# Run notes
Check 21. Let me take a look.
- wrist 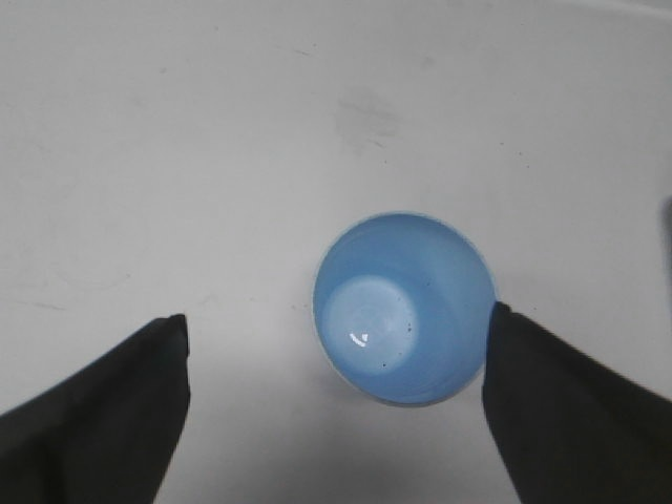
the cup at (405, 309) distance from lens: 27.7 cm
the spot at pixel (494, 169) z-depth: 31.6 cm
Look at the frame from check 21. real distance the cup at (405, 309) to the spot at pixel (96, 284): 16.2 cm
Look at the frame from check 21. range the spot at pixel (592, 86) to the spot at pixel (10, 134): 35.5 cm
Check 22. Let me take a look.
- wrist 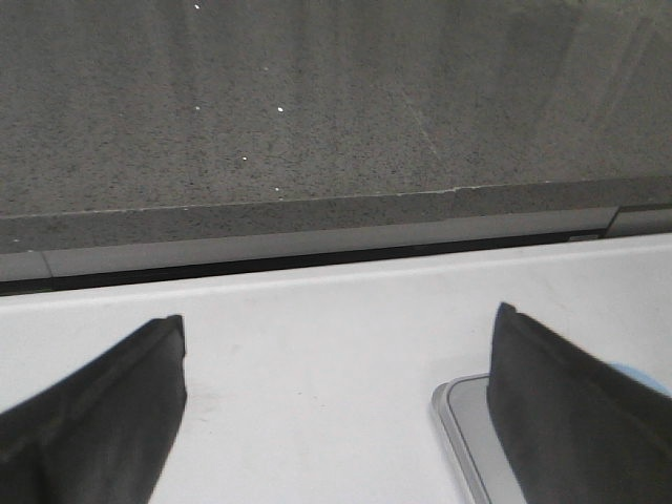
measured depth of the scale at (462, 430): 37.8 cm
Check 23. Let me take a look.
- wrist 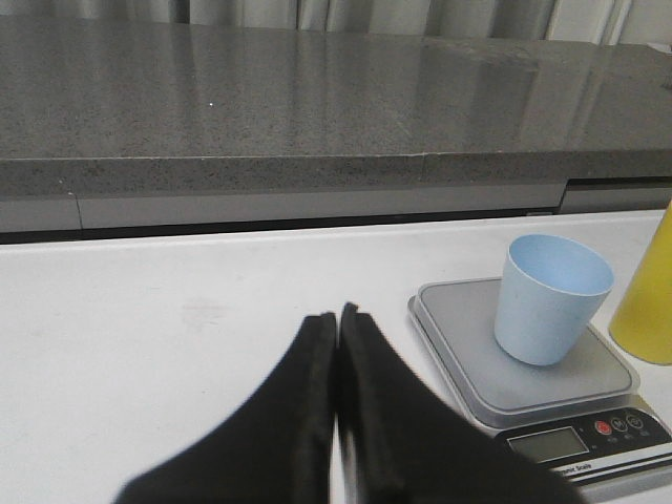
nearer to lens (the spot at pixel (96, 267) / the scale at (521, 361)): the scale at (521, 361)
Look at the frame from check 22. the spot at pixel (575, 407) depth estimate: 8.1 cm
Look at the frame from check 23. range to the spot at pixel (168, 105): 64.0 cm
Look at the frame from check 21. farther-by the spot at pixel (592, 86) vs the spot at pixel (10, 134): 5.9 cm
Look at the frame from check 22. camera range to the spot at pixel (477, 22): 79.2 cm
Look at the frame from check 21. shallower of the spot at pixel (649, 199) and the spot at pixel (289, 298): the spot at pixel (289, 298)
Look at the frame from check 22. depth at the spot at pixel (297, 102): 57.3 cm
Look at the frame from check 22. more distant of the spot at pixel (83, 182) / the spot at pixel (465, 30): the spot at pixel (465, 30)
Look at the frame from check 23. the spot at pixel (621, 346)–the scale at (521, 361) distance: 13.4 cm
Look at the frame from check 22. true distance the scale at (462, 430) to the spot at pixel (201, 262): 28.1 cm
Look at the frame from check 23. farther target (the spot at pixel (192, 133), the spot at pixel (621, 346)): the spot at pixel (192, 133)
